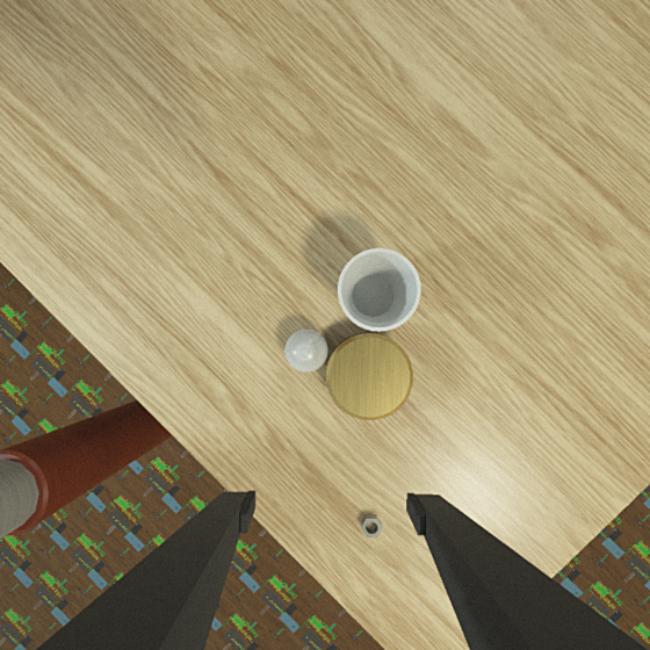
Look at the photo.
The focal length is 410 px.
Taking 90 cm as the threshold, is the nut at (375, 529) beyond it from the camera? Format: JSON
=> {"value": false}
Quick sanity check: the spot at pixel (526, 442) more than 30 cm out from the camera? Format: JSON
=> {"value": true}
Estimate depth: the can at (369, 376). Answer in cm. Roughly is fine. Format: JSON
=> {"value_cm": 39}
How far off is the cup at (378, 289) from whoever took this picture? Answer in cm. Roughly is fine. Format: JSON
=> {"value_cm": 42}
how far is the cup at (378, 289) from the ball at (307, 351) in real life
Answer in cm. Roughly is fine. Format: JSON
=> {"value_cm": 10}
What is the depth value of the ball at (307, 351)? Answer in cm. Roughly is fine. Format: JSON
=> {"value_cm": 39}
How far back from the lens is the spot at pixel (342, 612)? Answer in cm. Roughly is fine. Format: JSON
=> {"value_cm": 135}
